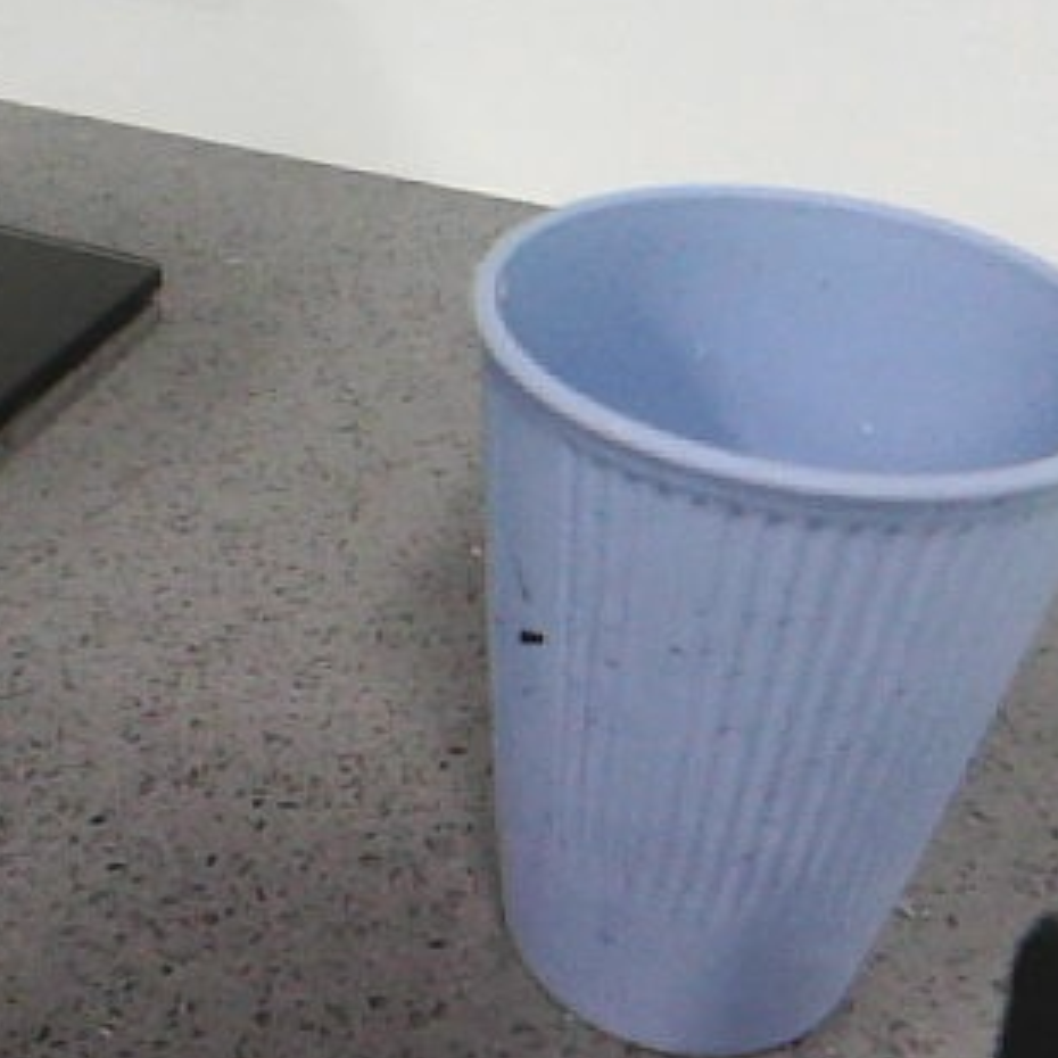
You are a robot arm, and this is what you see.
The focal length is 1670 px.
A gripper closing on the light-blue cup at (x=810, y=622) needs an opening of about 6.8 cm.
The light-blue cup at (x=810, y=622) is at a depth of 18.3 cm.
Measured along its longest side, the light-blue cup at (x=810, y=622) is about 11.8 cm.
